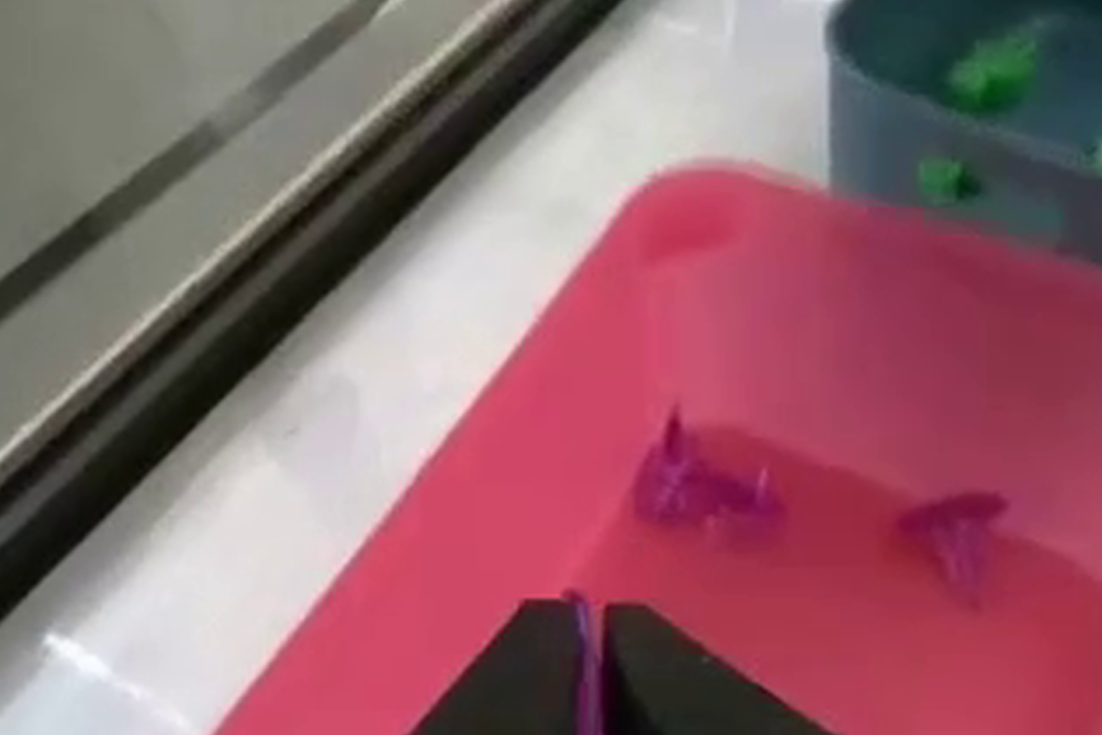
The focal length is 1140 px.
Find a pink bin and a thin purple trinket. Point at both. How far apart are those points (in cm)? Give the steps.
Pink bin: at (890, 358), depth: about 22.9 cm
Thin purple trinket: at (953, 526), depth: about 23.8 cm
Offset across the image: about 3.8 cm
Depth offset = 23.8 - 22.9 = 0.9 cm
Total distance = sqrt(offset across the image^2 + depth offset^2) = sqrt(3.8^2 + 0.9^2) = 3.9 cm
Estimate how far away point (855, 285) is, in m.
0.224
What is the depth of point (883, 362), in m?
0.231
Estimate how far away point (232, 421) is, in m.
0.283
